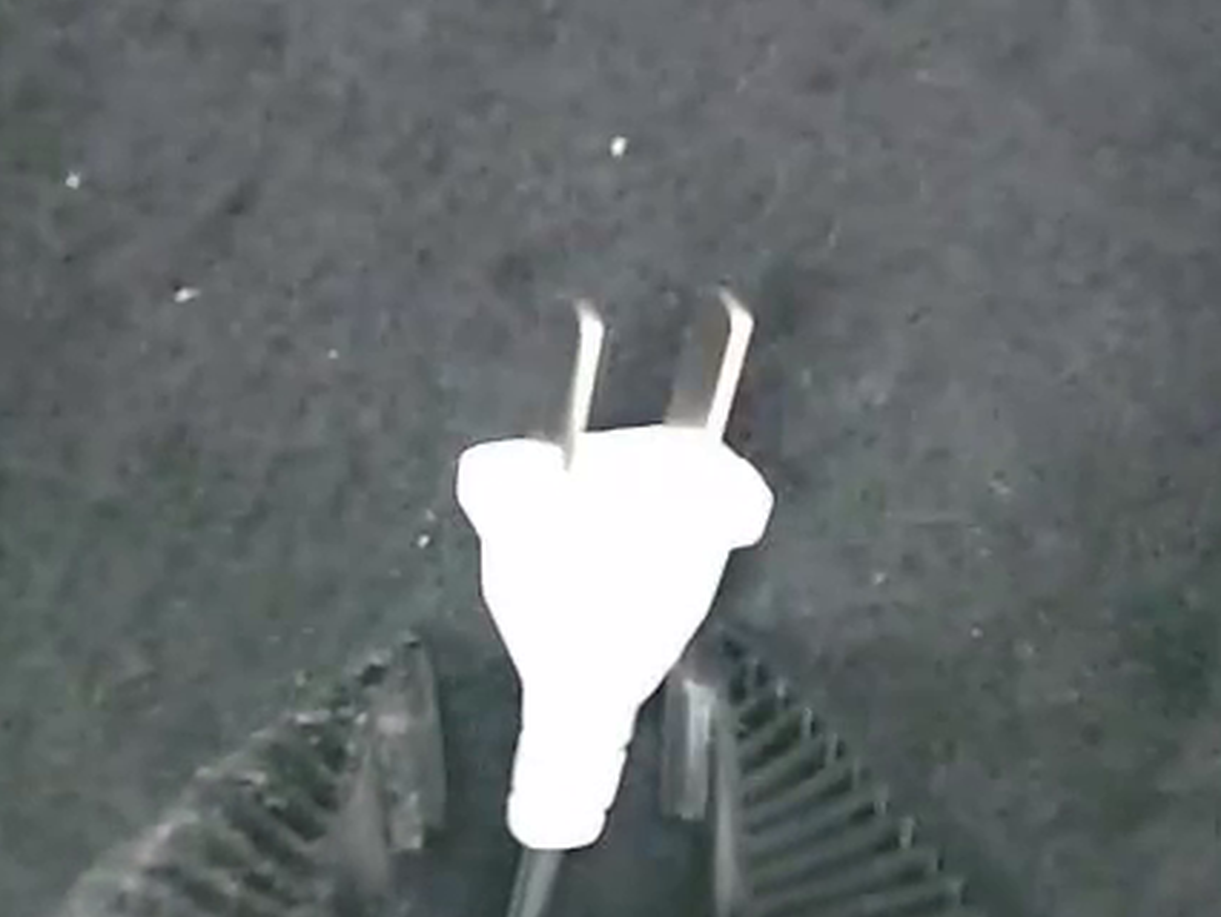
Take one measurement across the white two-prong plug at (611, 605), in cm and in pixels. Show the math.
Physical size ≈ 2.2 cm
Edges: (474, 531), (686, 646)
Apparent size = √((686 - 474)² + (646 - 531)²) = 241 px
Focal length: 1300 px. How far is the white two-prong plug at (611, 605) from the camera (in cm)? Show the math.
Distance from the camera = focal length · physical size / apparent size = 1300 · 2.2 / 241 = 11.9 cm
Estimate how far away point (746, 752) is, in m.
0.11
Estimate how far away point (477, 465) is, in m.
0.12
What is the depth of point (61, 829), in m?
0.12
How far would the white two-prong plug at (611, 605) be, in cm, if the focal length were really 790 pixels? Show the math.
Distance from the camera = focal length · physical size / apparent size = 790 · 2.2 / 241 = 7.2 cm
